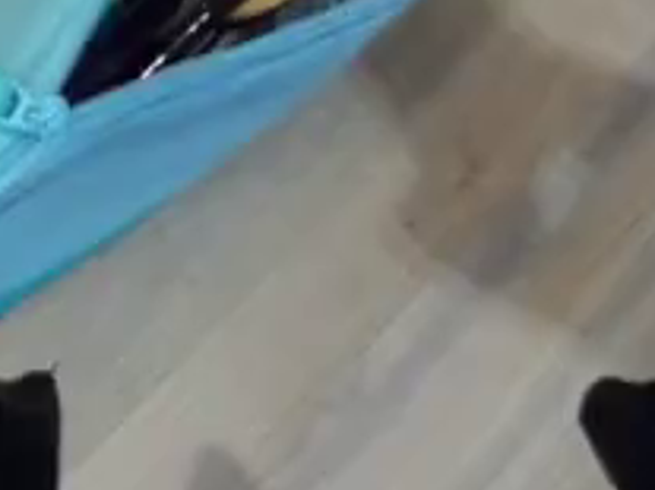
Of the spot at pixel (x=283, y=380) and the spot at pixel (x=134, y=140), the one with the larger depth is the spot at pixel (x=283, y=380).
From the spot at pixel (x=134, y=140) to the spot at pixel (x=283, y=380) it is 11.8 centimetres.
The actual distance between the spot at pixel (x=213, y=241) and the spot at pixel (x=580, y=396) is close to 15.7 centimetres.
Judging by eye, the spot at pixel (x=580, y=396) is 47.2 centimetres from the camera.
The distance from the camera to the spot at pixel (x=213, y=241) is 41.8 centimetres.
Along the camera's viewing axis, the spot at pixel (x=264, y=260) is 42.6 centimetres out.
